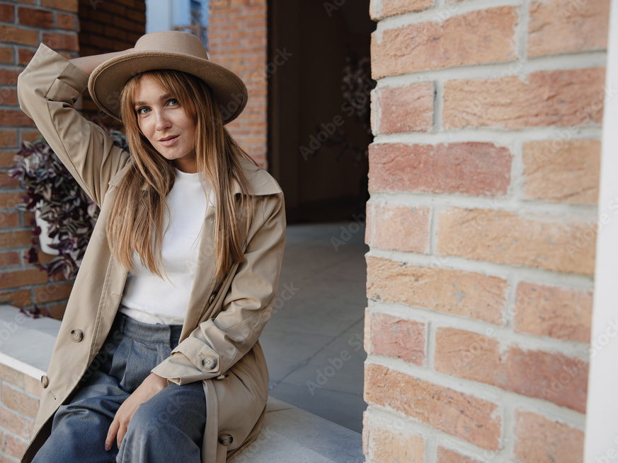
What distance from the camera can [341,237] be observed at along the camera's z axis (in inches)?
257

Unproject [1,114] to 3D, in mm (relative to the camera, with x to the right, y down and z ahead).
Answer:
(-1475, -564, 2483)

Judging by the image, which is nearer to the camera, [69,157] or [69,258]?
[69,157]

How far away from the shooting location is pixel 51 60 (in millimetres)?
1754

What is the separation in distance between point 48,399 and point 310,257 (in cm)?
382

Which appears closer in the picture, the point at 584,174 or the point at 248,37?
the point at 584,174

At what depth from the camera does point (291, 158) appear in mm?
7853

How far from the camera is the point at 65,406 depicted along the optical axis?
4.96 ft

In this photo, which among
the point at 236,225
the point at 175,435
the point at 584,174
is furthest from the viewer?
the point at 236,225

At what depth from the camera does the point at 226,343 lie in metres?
1.48

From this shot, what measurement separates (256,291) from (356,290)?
267 centimetres

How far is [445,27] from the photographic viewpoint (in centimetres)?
77

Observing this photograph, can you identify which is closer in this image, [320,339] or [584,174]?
[584,174]

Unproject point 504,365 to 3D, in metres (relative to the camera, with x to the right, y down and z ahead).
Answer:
(0.28, 0.19, 0.75)

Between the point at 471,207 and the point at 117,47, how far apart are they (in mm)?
3777

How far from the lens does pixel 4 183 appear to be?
99.1 inches

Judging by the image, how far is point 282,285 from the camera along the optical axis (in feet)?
14.0

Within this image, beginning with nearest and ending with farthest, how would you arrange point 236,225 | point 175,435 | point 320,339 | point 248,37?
point 175,435, point 236,225, point 320,339, point 248,37

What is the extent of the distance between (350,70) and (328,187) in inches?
124

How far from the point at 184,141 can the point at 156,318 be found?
1.82ft

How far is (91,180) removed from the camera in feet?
5.71

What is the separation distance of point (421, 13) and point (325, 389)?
6.52 feet

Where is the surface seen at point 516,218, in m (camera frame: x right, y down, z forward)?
(0.28, -0.02, 0.73)
